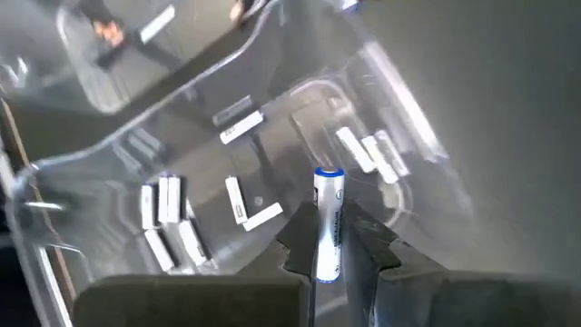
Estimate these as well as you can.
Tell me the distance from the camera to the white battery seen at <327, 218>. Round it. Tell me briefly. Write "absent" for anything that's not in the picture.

Maybe 0.10 meters.

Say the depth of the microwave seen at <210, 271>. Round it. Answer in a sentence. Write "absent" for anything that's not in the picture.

absent

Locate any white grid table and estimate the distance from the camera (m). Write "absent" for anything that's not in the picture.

absent

